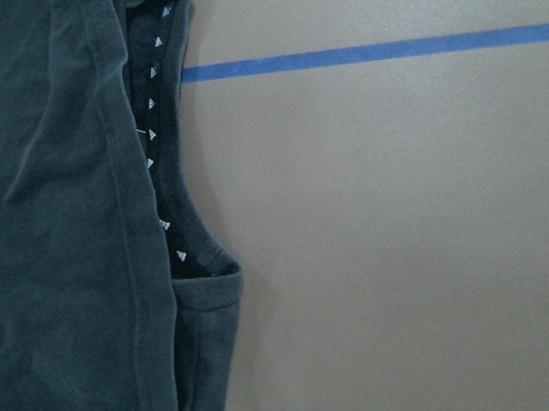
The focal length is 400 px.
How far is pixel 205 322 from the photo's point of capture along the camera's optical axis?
0.193 meters

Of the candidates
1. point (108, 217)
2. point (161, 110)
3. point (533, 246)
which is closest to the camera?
point (533, 246)

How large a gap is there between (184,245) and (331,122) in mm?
104

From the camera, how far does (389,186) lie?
206 millimetres

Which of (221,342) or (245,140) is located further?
(245,140)

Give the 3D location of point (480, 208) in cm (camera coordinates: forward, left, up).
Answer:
(19.6, -10.1, -0.2)

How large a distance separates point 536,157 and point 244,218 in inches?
5.95

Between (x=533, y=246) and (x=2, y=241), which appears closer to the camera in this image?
(x=533, y=246)

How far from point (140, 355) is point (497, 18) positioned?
25.4 cm

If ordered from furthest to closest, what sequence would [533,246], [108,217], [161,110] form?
[161,110], [108,217], [533,246]

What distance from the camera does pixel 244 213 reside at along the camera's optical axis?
216 millimetres

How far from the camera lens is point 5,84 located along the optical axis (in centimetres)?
25.1

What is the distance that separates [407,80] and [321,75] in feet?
0.155

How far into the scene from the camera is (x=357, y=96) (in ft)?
0.717

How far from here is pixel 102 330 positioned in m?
0.198

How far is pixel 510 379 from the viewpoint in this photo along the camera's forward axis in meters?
0.179

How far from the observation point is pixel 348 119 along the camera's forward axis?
0.217 meters

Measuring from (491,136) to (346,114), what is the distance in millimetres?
74

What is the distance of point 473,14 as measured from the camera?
21.6 centimetres

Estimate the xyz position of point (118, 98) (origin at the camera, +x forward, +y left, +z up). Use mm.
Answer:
(216, 85, 57)

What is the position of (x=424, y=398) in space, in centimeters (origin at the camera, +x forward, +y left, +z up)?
(18.4, -6.9, -9.1)

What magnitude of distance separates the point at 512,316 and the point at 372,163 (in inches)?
3.86

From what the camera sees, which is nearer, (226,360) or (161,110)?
(226,360)
